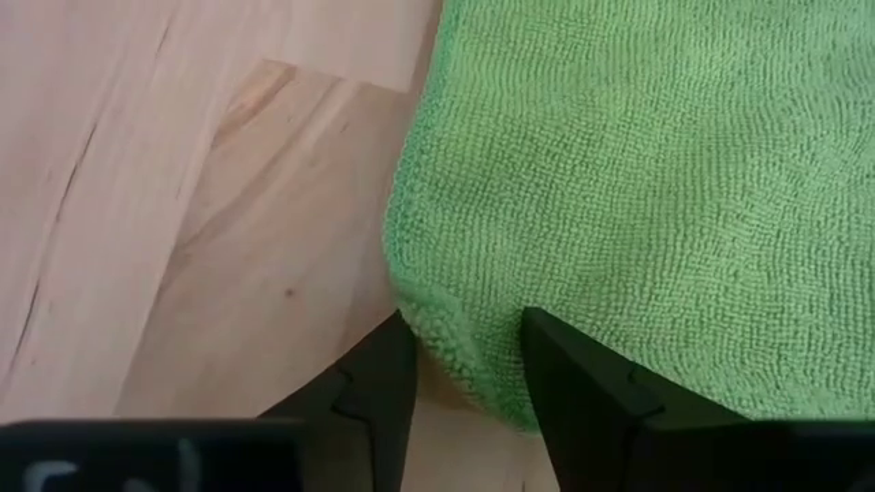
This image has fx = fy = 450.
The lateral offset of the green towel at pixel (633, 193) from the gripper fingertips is 1.7 in to the right.
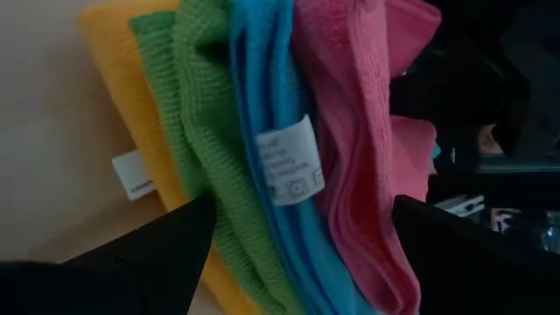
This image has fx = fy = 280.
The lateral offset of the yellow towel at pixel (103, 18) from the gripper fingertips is 2.8 in to the left.
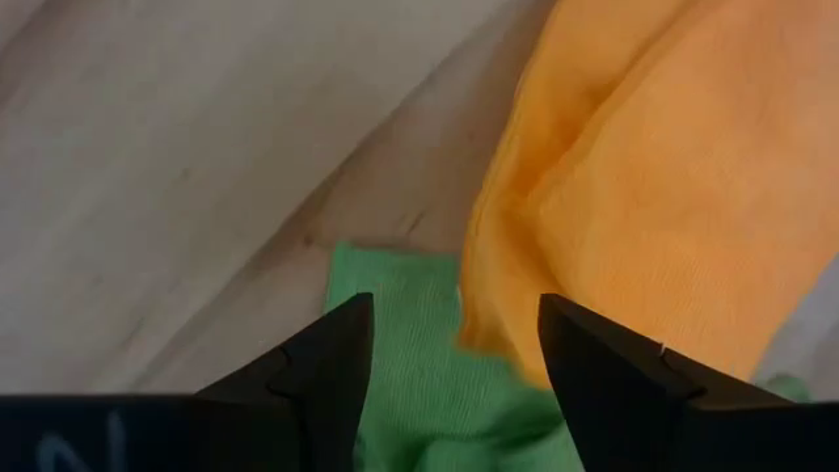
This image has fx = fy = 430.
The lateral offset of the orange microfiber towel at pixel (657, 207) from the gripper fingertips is 2.9 in to the right.
